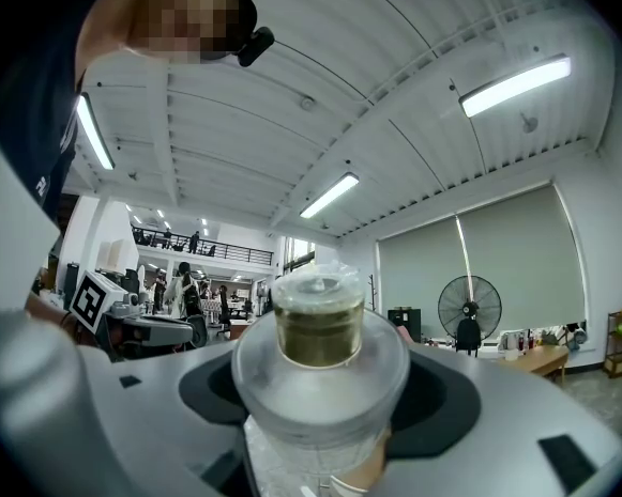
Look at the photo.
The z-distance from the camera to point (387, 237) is 339.3 cm.
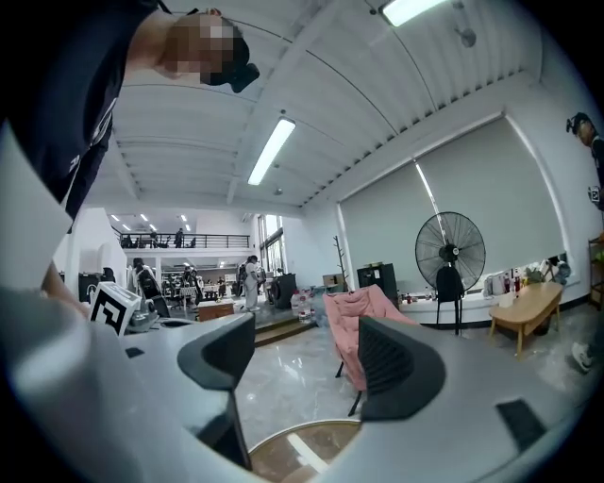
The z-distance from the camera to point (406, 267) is 204.6 cm.
